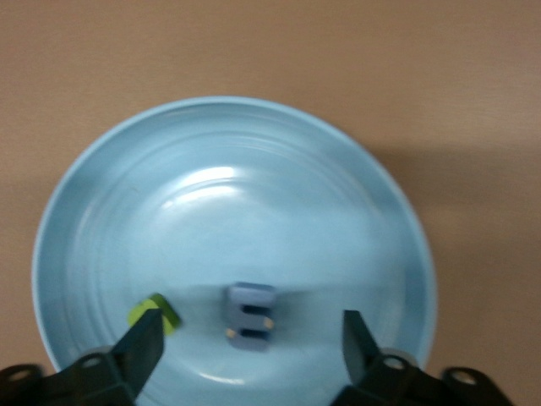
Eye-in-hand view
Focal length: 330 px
Question: Tell me the distance from the camera to the surface at column 432, row 46.
Answer: The camera is 16.1 centimetres from the surface at column 432, row 46.

Question: What is the depth value of the surface at column 515, row 286?
Answer: Close to 17.5 centimetres.

Question: Please tell me the depth of the surface at column 327, row 244 as seen from the camera.
Answer: I'd estimate 17.4 centimetres.

Question: what is distance of the surface at column 228, row 50 to the camera
Answer: Approximately 16.9 centimetres.

Question: What's the distance from my viewpoint to the surface at column 111, row 19?
Answer: Approximately 17.0 centimetres.

Question: Tell me if the surface at column 103, row 146 is nearer to the camera than 20 centimetres. (yes/no)
Answer: yes

Question: how far away is the surface at column 154, row 292 from the camera in this shot
Answer: 18.6 centimetres from the camera.

